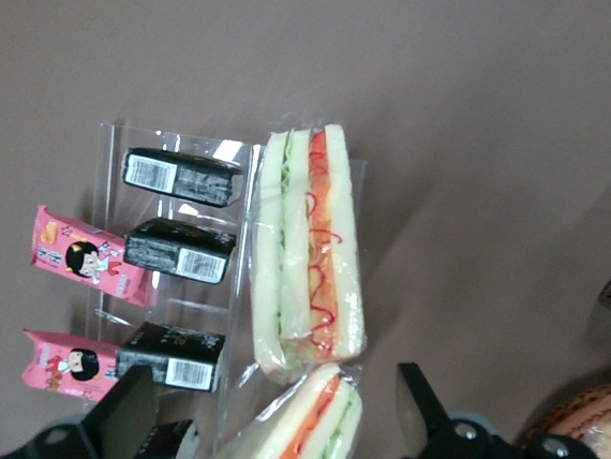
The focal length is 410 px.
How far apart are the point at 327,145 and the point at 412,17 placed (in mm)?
228

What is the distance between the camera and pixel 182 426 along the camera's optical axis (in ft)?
1.17

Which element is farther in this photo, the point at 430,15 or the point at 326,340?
the point at 430,15

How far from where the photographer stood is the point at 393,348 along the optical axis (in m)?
0.45

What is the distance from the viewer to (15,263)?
0.44 metres

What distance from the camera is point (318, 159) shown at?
24.6cm

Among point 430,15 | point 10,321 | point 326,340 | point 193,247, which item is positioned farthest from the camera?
point 10,321

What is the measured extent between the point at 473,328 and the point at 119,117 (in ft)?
1.41

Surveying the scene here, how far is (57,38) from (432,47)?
37.1 centimetres

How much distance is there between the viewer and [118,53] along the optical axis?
1.331ft

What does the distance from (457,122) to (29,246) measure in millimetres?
465

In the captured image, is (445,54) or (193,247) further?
(445,54)

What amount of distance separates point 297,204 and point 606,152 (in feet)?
1.19

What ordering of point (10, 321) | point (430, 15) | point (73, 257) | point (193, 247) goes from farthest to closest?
point (10, 321) > point (430, 15) > point (73, 257) > point (193, 247)

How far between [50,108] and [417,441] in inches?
18.03

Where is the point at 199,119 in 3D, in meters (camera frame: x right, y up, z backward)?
(-0.106, 0.111, -0.414)

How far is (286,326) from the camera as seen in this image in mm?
184

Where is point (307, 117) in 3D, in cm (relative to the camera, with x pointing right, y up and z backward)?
(0.2, 11.2, -41.2)

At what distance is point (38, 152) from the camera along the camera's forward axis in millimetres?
423

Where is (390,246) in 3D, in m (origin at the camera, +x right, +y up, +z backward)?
(0.089, -0.017, -0.431)

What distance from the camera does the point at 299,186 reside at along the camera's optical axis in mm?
235

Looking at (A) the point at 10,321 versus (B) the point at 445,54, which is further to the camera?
(A) the point at 10,321

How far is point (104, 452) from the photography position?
10.7cm
